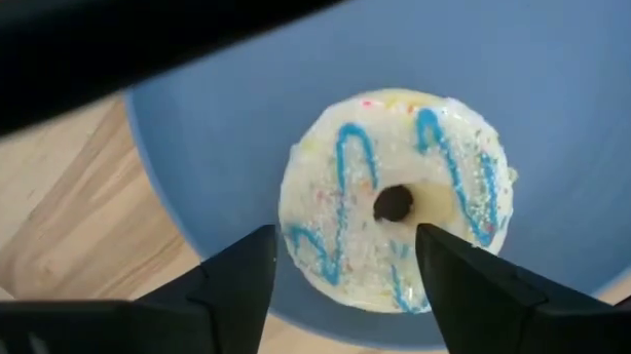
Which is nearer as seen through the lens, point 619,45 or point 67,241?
point 619,45

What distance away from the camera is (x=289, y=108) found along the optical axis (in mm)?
131

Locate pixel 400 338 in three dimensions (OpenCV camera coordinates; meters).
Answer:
(0.036, 0.069, 0.141)

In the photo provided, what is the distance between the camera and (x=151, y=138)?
0.376 ft

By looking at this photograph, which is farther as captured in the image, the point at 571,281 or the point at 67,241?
the point at 67,241

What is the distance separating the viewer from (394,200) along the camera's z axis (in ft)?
0.377

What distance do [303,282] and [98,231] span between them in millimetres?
101

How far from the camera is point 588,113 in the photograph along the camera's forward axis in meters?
0.134

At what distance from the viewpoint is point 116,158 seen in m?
0.144

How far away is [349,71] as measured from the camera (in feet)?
0.420

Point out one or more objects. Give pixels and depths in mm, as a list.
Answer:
- white donut (396, 200): 115 mm
- blue plate (563, 117): 135 mm

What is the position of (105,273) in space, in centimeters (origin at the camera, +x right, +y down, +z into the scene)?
(-10.3, 4.7, 16.2)

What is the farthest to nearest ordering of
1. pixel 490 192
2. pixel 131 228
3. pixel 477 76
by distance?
pixel 131 228 → pixel 477 76 → pixel 490 192

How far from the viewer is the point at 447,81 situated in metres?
0.130

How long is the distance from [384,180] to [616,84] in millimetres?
104

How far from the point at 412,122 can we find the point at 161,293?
80 millimetres

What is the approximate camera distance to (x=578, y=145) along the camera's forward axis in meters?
0.136

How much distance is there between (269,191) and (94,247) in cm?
9.2
